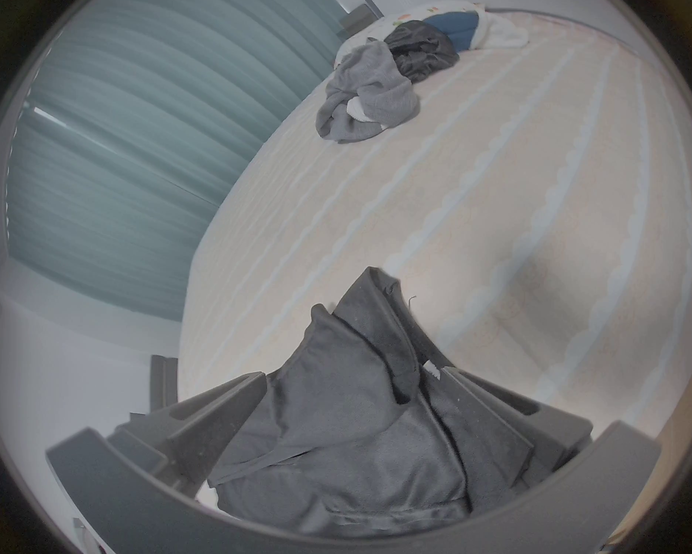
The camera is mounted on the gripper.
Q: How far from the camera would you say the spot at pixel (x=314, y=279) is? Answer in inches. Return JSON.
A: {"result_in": 9.5}
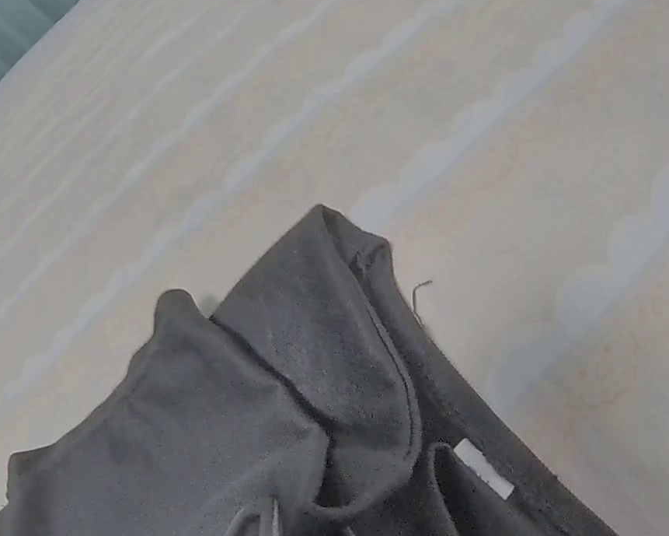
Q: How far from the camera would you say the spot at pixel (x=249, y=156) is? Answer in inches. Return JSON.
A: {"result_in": 8.0}
